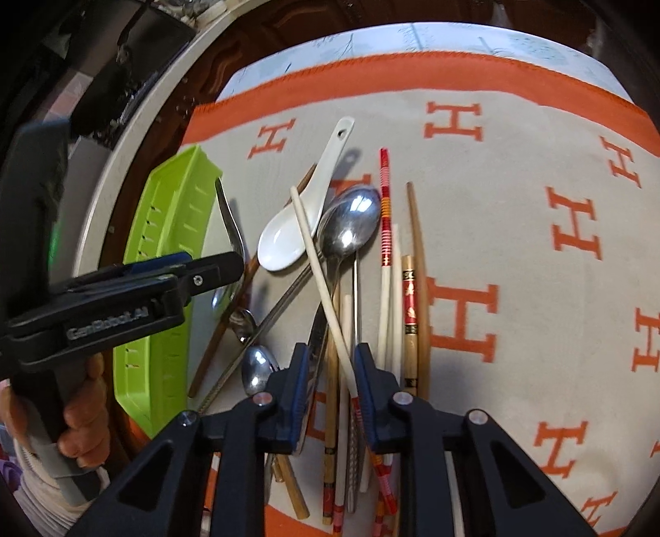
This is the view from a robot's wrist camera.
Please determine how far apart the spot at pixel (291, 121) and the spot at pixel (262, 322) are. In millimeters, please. 198 millimeters
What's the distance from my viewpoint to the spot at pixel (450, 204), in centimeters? 14.4 centimeters
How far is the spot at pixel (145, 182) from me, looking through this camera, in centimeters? 35.5 centimeters
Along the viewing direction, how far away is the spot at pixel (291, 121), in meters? 0.217 meters
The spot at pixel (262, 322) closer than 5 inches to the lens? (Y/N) N
